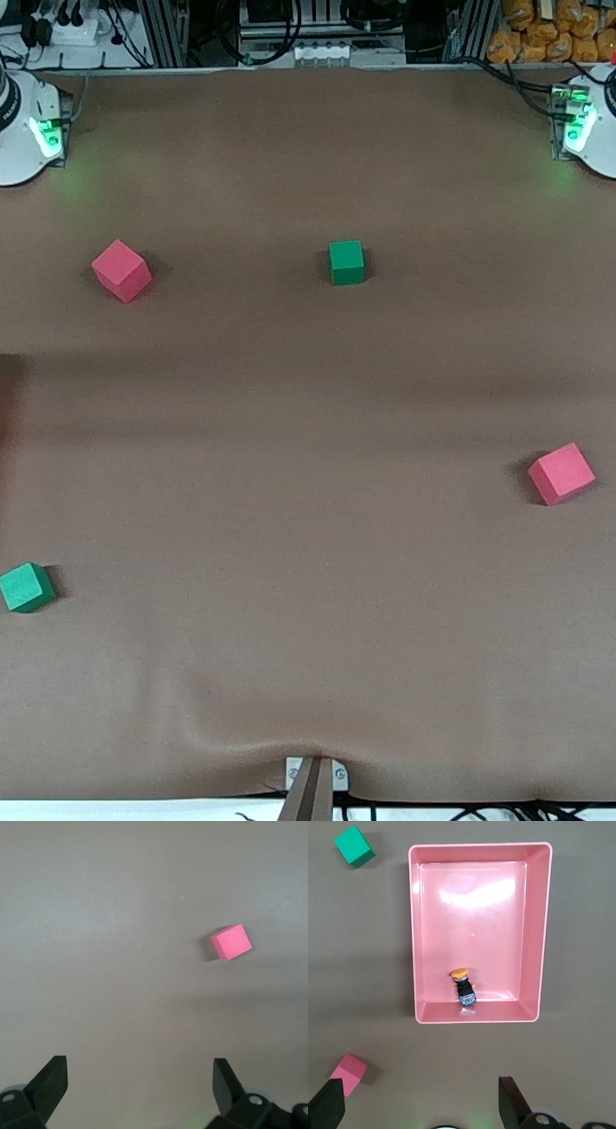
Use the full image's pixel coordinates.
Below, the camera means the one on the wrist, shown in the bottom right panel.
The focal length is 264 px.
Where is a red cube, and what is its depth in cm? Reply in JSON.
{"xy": [348, 1071], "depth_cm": 59.7}
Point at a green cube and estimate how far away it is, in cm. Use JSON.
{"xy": [353, 846], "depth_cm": 47.8}
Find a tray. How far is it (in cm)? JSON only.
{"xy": [539, 929], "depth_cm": 48.8}
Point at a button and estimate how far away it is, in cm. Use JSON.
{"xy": [463, 987], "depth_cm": 57.3}
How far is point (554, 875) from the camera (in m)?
0.533
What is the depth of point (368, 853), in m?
0.493
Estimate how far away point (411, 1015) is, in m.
0.618
